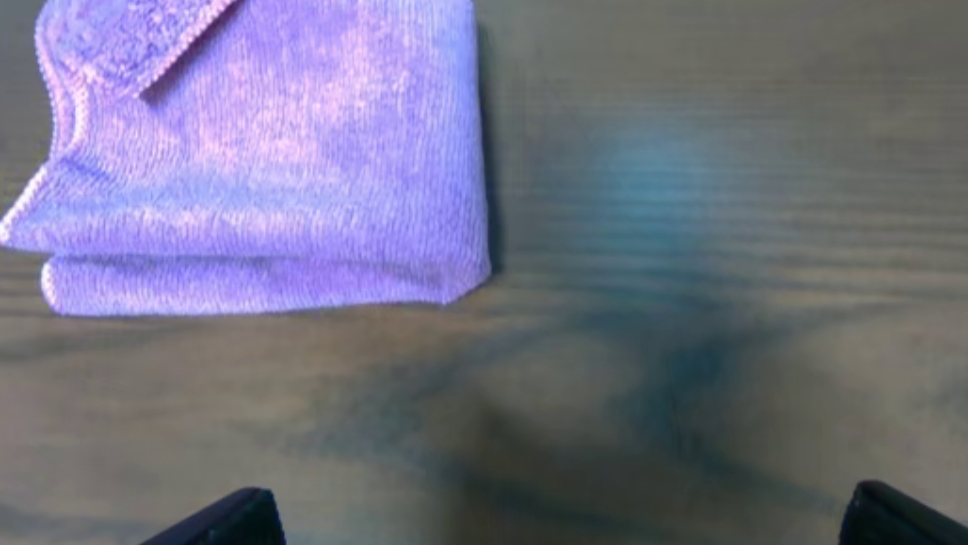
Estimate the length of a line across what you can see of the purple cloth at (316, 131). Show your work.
Actual size ≈ 14.6 cm
Edge pixels: (52, 141), (481, 125)
Size in the image = sqrt((481 - 52)^2 + (141 - 125)^2) = 429 px
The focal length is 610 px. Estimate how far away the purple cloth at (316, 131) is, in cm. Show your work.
Depth = focal length * actual size / size in the image = 610 * 14.6 / 429 = 20.8 cm
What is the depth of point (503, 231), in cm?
22.7
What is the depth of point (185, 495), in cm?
19.0
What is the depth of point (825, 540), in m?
0.183
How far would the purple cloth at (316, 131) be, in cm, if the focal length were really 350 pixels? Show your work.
Depth = focal length * actual size / size in the image = 350 * 14.6 / 429 = 11.9 cm
